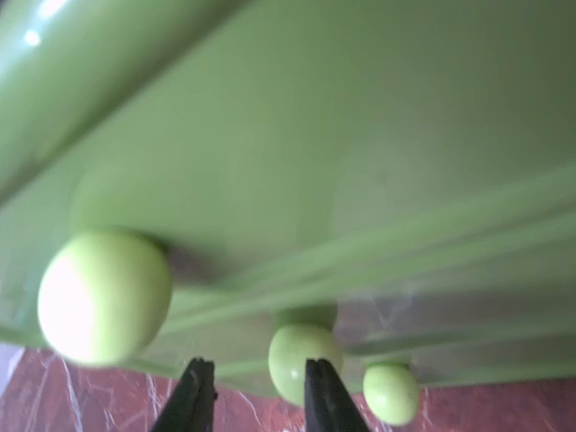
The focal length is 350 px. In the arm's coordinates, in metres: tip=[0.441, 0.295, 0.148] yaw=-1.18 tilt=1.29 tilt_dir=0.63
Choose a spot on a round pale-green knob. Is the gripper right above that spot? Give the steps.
Round pale-green knob: pixel (86, 335)
Where the gripper would land: (259, 372)
Offset right in the image ≈ 0.005 m, ignoring height (the point only appears left of the landing spot because of the viewpoint)
Offset up in the image ≈ -0.006 m, ignoring height (the point only appears above the landing spot because of the viewpoint)
Image right, in the arm's axes = (cos(yaw), sin(yaw)) = (cos(-1.18), sin(-1.18)) = (0.381, -0.925)
Image up, in the arm's axes = (-sin(yaw), cos(yaw)) = (0.925, 0.381)
Move = offset right × image right + offset up × image up = 0.005 × (0.381, -0.925) + (-0.006) × (0.925, 0.381) = (-0.004, -0.007) m
New position = tip + move = (0.441, 0.295) + (-0.004, -0.007) = (0.437, 0.288) m
Distance to move = √((-0.004)² + (-0.007)²) = 0.008 m
Lined up (within 0.02 m)? 0.008 < 0.02, so yes
